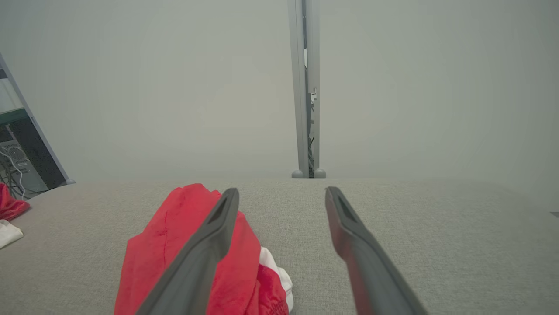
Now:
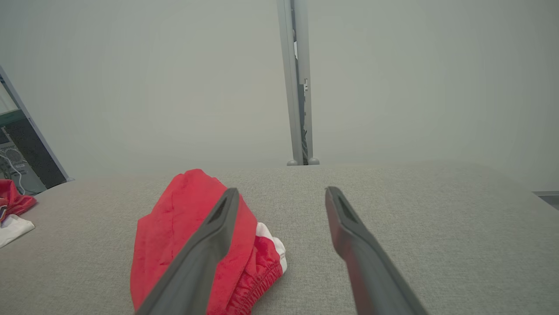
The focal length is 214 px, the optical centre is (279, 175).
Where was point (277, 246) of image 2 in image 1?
[282, 279]
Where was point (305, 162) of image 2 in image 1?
[311, 172]
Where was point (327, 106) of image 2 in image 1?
[336, 116]
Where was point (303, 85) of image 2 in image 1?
[311, 94]
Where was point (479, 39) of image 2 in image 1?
[497, 52]
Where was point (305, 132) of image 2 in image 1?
[311, 140]
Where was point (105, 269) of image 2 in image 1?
[90, 291]
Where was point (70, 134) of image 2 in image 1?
[71, 135]
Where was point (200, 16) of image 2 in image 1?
[209, 20]
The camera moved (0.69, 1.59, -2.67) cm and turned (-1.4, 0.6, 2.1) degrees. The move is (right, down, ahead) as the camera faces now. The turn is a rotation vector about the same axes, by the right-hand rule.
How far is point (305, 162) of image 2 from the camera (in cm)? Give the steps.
Match in image 1: (311, 172)
Lens distortion: small
Without the rotation = (311, 172) rotated by (1.4, -0.6, -2.1) degrees = (309, 166)
Parallax in x = 309 − 305 = 4 px, too small to triangulate
Depth by eye ≈ 77.3 cm
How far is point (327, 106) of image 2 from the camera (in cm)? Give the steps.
Match in image 1: (336, 116)
Lens distortion: small
Without the rotation = (336, 116) rotated by (1.4, -0.6, -2.1) degrees = (332, 108)
Parallax in x = 332 − 327 = 5 px, too small to triangulate
Depth by eye ≈ 66.9 cm
